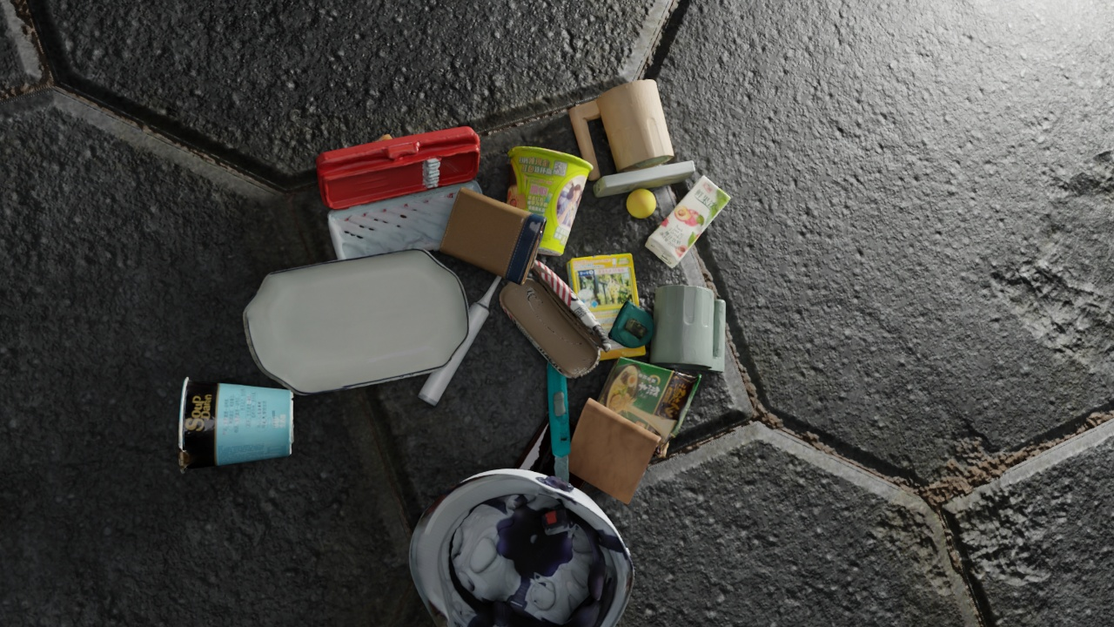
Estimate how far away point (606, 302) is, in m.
1.053
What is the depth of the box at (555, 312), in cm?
101.9
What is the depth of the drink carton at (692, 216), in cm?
109.8
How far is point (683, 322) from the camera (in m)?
1.033
